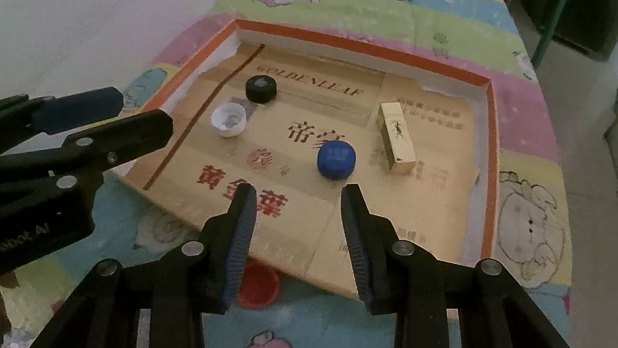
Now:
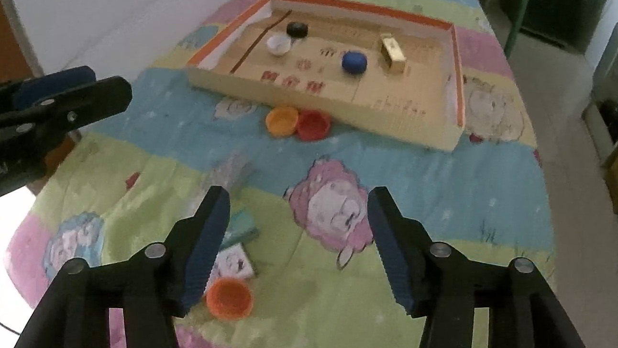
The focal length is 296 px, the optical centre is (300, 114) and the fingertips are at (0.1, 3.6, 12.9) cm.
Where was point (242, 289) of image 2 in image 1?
out of view
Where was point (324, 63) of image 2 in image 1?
[291, 156]
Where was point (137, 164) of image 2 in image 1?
[61, 289]
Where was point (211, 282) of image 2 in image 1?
out of view
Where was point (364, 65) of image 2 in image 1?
[351, 166]
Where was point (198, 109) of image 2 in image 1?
[119, 222]
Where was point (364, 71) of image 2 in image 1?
[350, 174]
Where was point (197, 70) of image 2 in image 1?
[112, 172]
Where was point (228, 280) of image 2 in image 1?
out of view
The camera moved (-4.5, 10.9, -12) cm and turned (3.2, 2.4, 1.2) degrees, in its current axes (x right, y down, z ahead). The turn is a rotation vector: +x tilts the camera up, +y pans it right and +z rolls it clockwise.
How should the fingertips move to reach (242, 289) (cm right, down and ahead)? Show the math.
Match in image 1: out of view, so can't triangulate
Estimated depth ~ 16.5 cm
Right of the camera ~ -3.8 cm
Down from the camera ~ 11.3 cm
Offset = (right, down, depth) - fingertips = (-3.8, 11.3, 16.5) - (0.1, 3.6, 12.9) = (-3.9, 7.7, 3.6) cm
Between the fingers? no
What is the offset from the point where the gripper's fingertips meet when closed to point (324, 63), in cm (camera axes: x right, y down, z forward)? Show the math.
Match in image 1: (291, 156)
Lens distortion: small
Without the rotation = (291, 156) rotated by (-3.2, -2.4, -1.2) degrees = (279, 173)
Disparity in y = 173 - 63 = 110 px
Pixels from centre = 173 - 114 = 59 px
Depth = (focal length * move down - pixels from centre * move ahead) / disparity = (296 * 10.9 - 59 * (-12)) / 110 = (3226.4 - (-708)) / 110 = 3934.4 / 110 = 35.8 cm
Right of the camera = (x - centre x) * depth / focal length = (324 - 300) * 35.8 / 296 = 2.9 cm
Down from the camera = (y - centre y) * depth / focal length = (63 - 114) * 35.8 / 296 = -6.2 cm
Offset = (right, down, depth) - fingertips = (2.9, -6.2, 35.8) - (0.1, 3.6, 12.9) = (2.8, -9.8, 22.9) cm
Between the fingers? no
